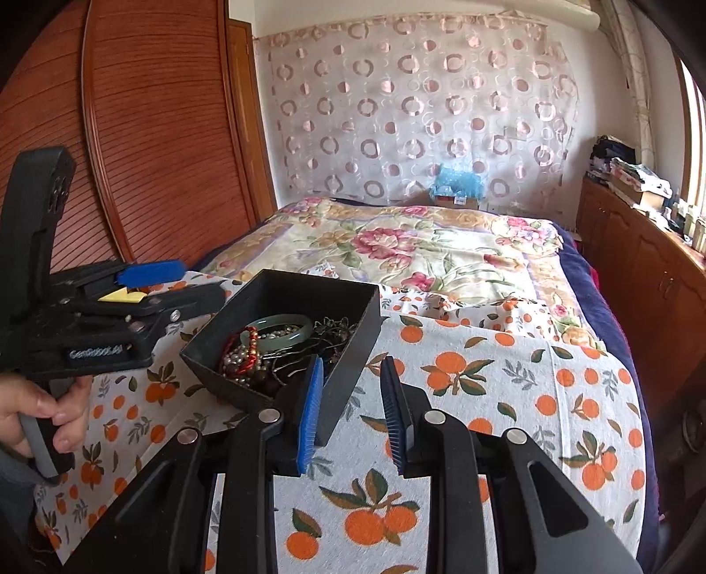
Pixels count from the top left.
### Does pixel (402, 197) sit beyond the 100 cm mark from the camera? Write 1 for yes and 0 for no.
1

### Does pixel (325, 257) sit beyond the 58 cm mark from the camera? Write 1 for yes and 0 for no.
1

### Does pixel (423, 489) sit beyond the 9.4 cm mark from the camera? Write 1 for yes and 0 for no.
1

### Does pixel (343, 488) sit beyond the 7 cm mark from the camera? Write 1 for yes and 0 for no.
1

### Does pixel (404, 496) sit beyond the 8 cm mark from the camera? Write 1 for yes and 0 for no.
1

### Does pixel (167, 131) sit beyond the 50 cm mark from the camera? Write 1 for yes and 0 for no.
1

